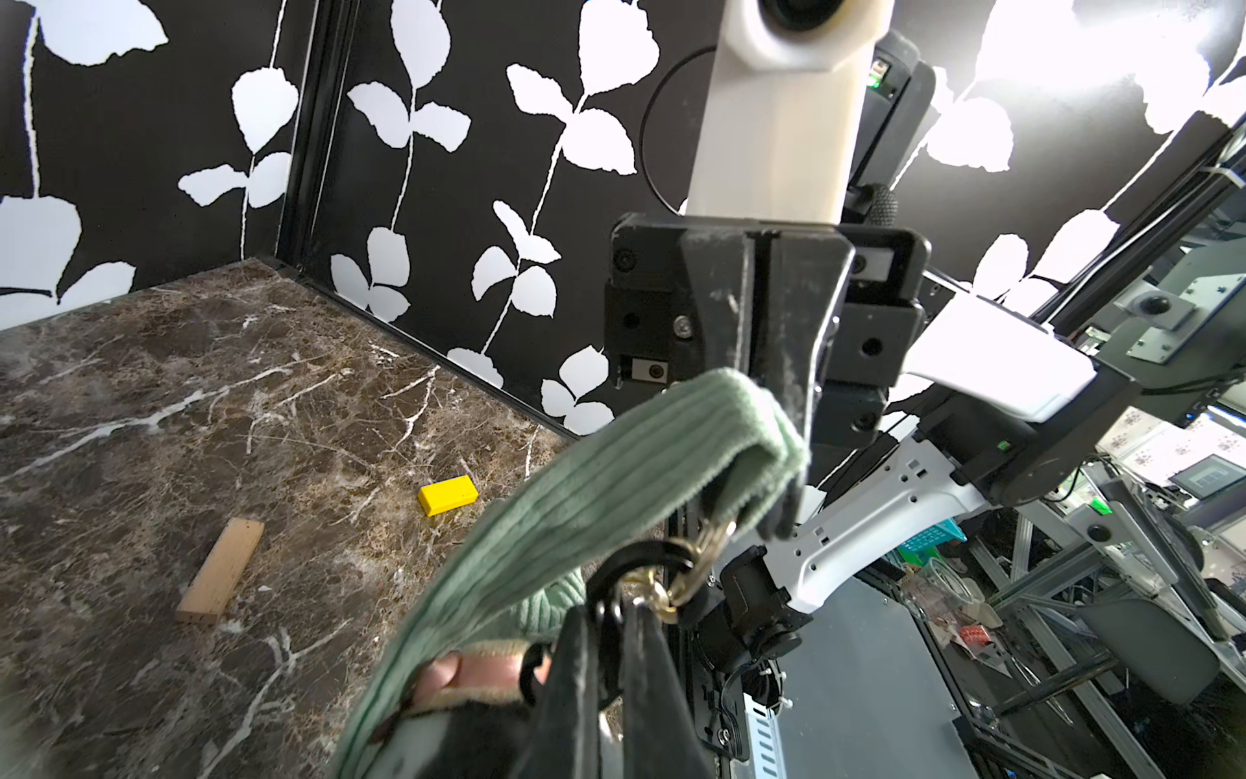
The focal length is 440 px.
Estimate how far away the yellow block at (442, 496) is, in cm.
47.1
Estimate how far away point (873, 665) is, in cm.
67.1
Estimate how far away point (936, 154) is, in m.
0.55
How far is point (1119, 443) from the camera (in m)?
0.31
